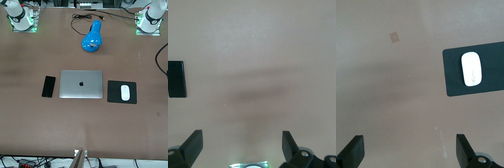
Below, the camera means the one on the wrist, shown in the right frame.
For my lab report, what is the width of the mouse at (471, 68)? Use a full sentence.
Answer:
The width across the mouse at (471, 68) works out to 5.9 centimetres.
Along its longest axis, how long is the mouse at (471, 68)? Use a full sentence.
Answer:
End to end, the mouse at (471, 68) spans about 11.1 centimetres.
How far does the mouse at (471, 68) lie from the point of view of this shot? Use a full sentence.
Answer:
In camera coordinates, the mouse at (471, 68) has a depth of 50.1 centimetres.
